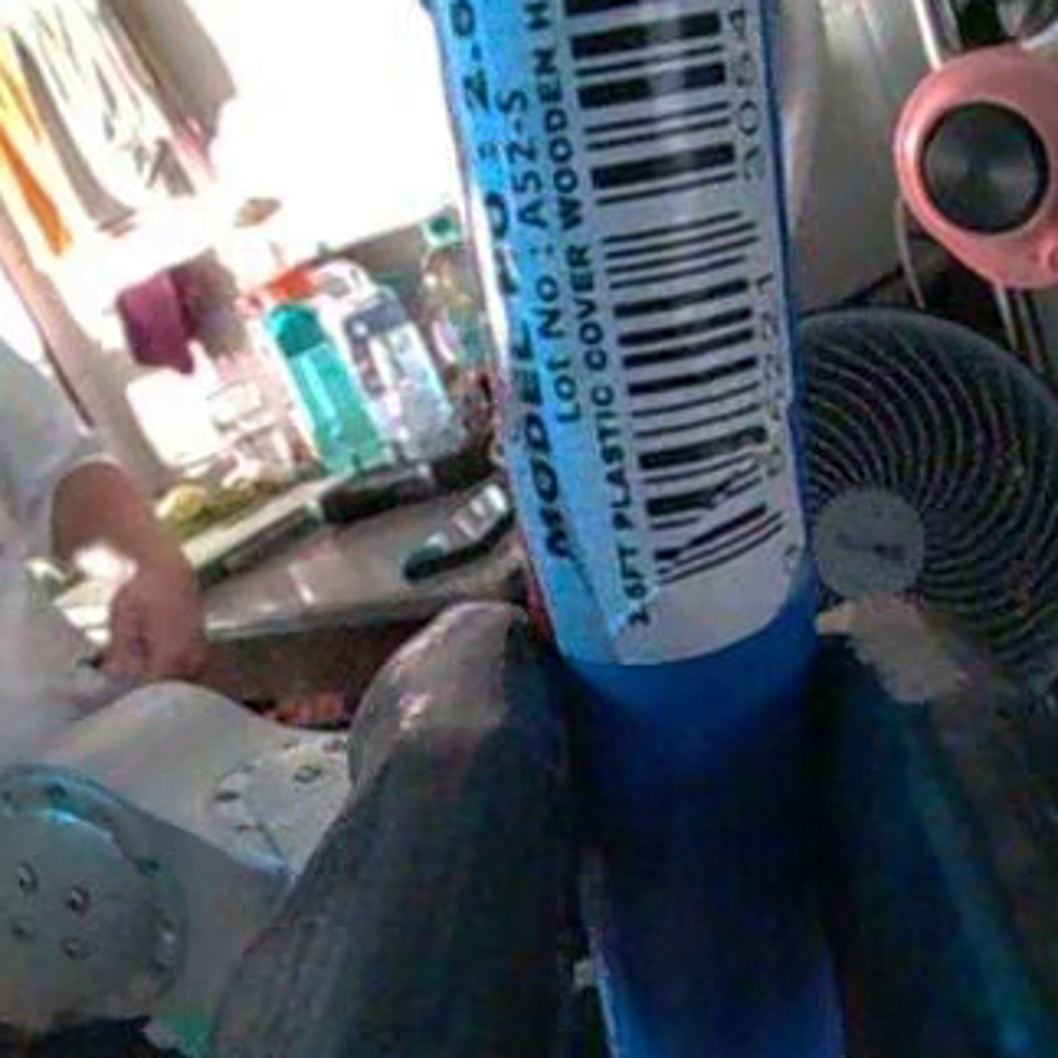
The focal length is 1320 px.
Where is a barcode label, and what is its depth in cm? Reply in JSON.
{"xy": [604, 47], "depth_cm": 6.6}
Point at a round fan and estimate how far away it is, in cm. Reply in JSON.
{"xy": [948, 463], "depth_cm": 77.6}
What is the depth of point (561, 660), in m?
0.083
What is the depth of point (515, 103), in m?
0.068
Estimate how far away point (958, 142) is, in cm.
88.9
